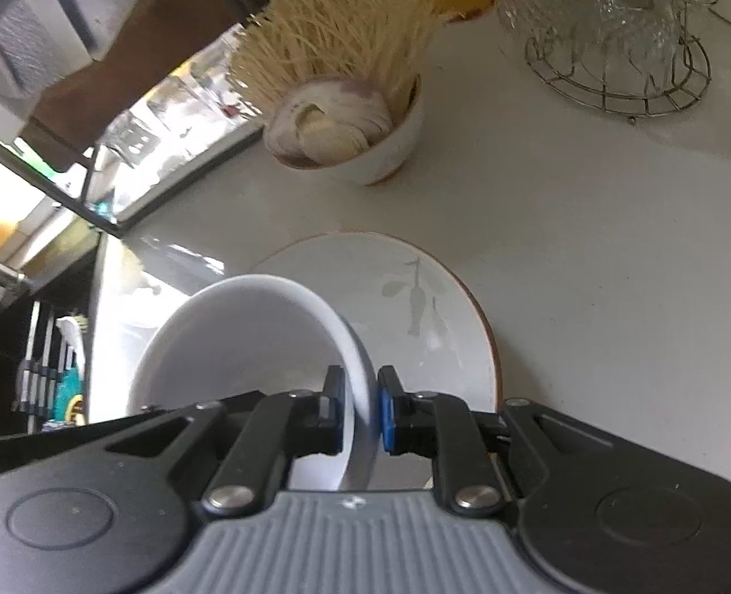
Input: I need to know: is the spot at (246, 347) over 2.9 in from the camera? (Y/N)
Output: Y
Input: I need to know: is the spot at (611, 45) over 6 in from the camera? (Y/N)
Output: Y
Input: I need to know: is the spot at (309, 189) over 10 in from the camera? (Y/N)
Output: Y
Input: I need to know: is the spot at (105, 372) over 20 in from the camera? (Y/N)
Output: N
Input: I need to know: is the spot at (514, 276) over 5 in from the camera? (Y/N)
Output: Y
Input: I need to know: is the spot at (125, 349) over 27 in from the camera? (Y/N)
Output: N
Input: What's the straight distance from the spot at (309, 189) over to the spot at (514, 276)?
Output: 7.2 in
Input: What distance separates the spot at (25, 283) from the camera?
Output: 22.6 in
